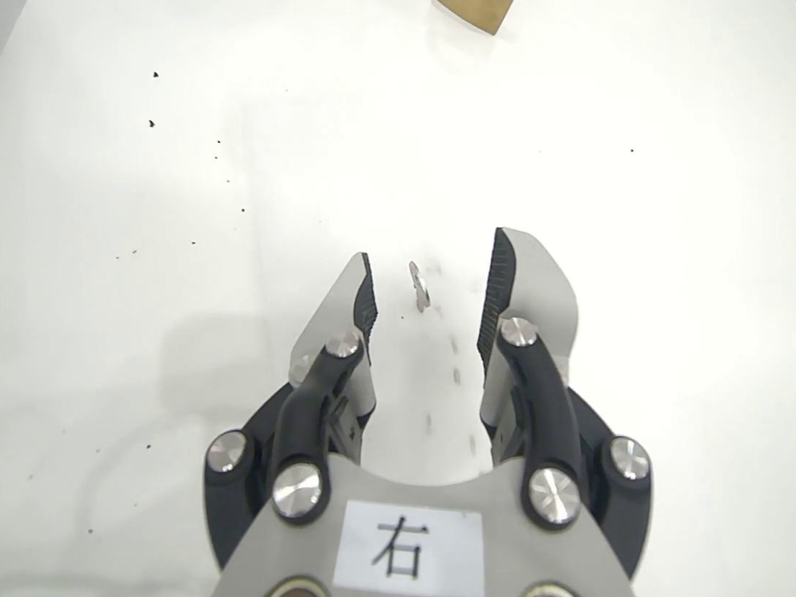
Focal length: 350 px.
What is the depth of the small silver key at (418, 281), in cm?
16.8
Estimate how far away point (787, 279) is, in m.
0.220
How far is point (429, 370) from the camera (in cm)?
15.5
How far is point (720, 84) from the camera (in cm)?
24.5
